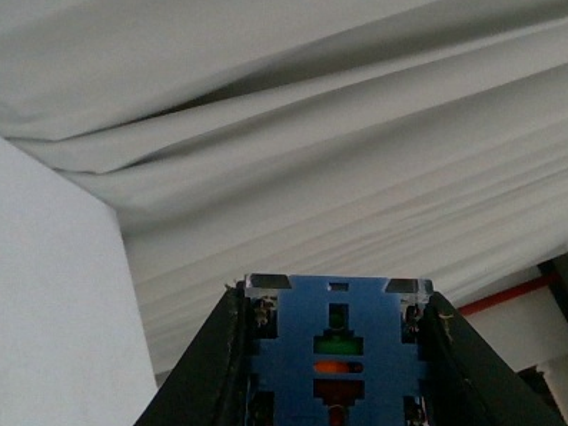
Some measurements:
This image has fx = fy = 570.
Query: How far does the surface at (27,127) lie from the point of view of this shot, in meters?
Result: 0.654 m, roughly.
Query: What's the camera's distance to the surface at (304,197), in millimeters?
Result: It's roughly 1013 mm from the lens.
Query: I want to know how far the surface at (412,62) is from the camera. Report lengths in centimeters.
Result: I'd say 69.8 cm.
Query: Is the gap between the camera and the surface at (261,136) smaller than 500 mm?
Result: no
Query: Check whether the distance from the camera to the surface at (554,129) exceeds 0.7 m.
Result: yes
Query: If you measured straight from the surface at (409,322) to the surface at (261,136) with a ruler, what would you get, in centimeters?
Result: Estimated: 72.2 cm.
